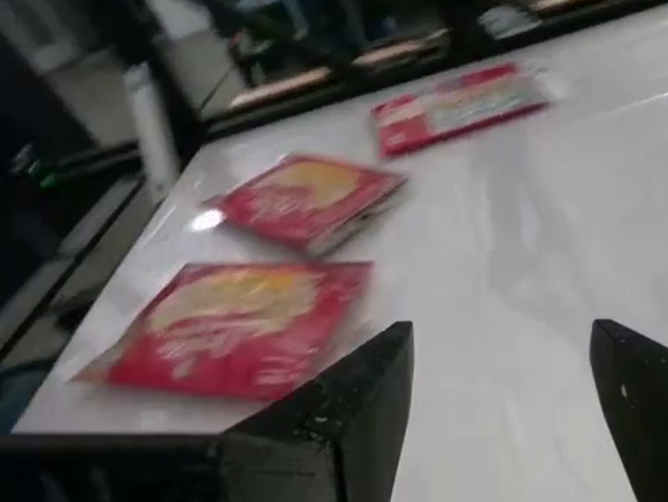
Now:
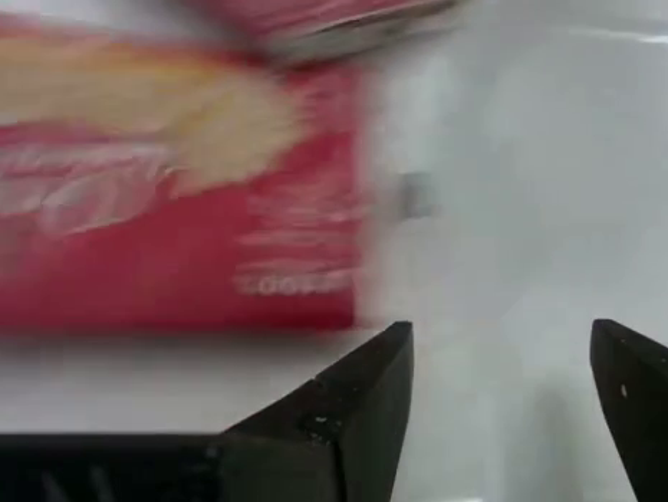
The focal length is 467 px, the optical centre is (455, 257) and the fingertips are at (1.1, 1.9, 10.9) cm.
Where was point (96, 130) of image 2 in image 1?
[237, 312]
